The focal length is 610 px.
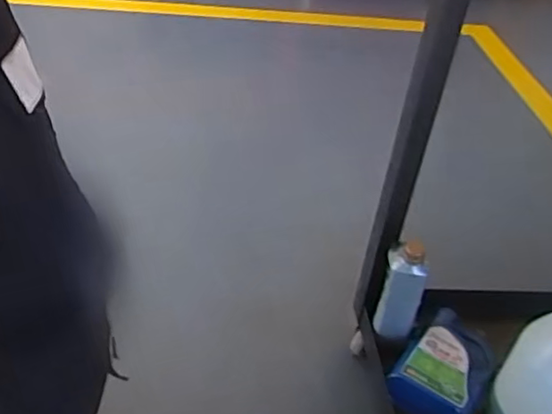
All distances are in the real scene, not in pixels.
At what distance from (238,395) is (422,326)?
341 millimetres

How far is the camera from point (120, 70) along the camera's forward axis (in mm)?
2646

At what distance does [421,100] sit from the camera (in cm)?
83.9

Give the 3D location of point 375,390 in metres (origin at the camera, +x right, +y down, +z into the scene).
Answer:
(0.168, 0.311, 1.029)

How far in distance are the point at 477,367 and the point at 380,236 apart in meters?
0.277

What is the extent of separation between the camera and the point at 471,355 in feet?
3.369

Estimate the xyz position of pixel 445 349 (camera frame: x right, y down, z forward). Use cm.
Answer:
(27.7, 23.4, 100.4)

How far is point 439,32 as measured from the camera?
2.560ft

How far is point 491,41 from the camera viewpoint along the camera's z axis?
7.740 ft

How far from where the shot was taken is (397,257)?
928 millimetres

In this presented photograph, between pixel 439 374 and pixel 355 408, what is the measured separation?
0.496 ft

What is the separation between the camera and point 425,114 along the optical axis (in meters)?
0.871

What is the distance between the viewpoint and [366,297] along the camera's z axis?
3.451ft

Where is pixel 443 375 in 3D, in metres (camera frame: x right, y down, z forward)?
(0.260, 0.264, 0.953)

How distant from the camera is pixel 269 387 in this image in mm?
1078
